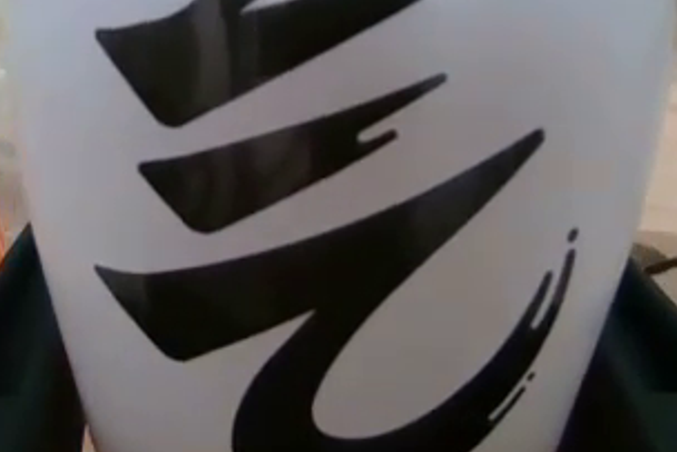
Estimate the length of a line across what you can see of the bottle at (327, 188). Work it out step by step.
True span ≈ 6.1 cm
Edge pixels: (25, 188), (644, 188)
Span in pixels = 644 - 25 = 619 px
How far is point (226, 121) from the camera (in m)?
0.06
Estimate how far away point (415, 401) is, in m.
0.07
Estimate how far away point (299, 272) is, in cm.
6.5
